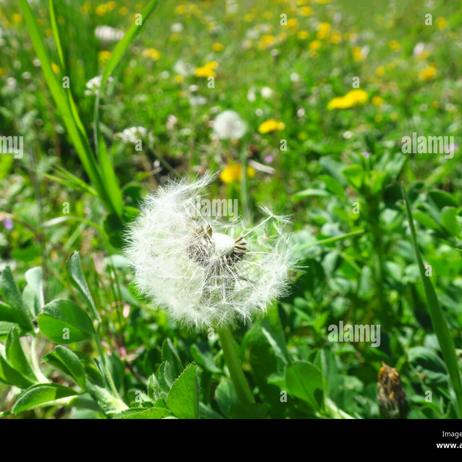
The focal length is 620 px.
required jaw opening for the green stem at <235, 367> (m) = 0.004
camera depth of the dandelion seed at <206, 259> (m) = 0.178
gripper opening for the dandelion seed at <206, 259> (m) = 0.044
